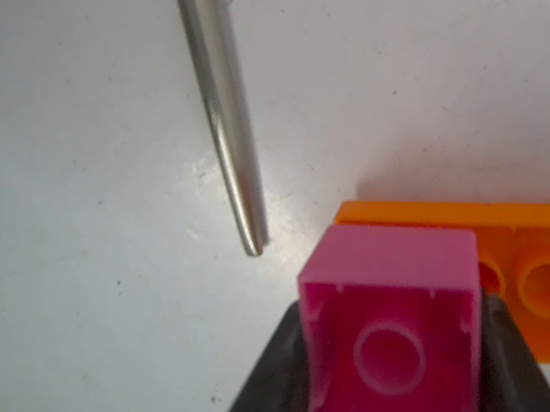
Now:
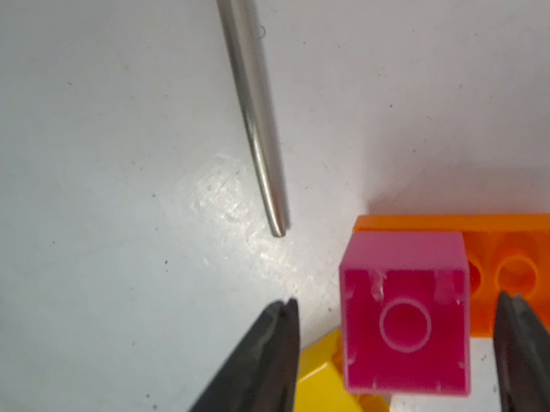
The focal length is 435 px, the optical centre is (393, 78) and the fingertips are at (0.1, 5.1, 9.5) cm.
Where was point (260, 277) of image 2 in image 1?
[233, 303]
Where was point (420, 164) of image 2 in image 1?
[433, 167]
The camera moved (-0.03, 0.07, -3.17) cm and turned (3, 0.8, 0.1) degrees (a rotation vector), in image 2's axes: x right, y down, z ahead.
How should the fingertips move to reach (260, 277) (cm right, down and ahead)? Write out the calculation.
Same point in image 1: (233, 303)
Lens distortion: small
Without the rotation = (233, 303) rotated by (-3, -0.8, -0.1) degrees = (222, 334)
Parallax in y = 334 − 277 = 57 px
Pixels from centre = 334 − 78 = 256 px
Depth = (focal length × move down − pixels from centre × move ahead) ÷ parallax = (435 × 0.07 − 256 × (-3.17)) ÷ 57 = (30.45 − (-811.52)) ÷ 57 = 841.97 ÷ 57 = 14.8 cm
Right of the camera ≈ -4.5 cm
Down from the camera ≈ 6.3 cm
Offset = (right, down, depth) − fingertips = (-4.5, 6.3, 14.8) − (0.1, 5.1, 9.5) = (-4.6, 1.2, 5.3) cm
Between the fingers? no
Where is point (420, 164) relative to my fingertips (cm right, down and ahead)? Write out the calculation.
Same point in image 1: (433, 167)
Lens distortion: small
Without the rotation = (433, 167) rotated by (-3, -0.8, -0.1) degrees = (428, 191)
Parallax in y = 191 − 164 = 27 px
Pixels from centre = 191 − 78 = 113 px
Depth = (focal length × move down − pixels from centre × move ahead) ÷ parallax = (435 × 0.07 − 113 × (-3.17)) ÷ 27 = (30.45 − (-358.21)) ÷ 27 = 388.66 ÷ 27 = 14.4 cm
Right of the camera = (x − centre x) × depth ÷ focal length = (420 − 393) × 14.4 ÷ 435 = 0.9 cm
Down from the camera = (y − centre y) × depth ÷ focal length = (164 − 78) × 14.4 ÷ 435 = 2.8 cm
Offset = (right, down, depth) − fingertips = (0.9, 2.8, 14.4) − (0.1, 5.1, 9.5) = (0.8, -2.3, 4.9) cm
Between the fingers? no
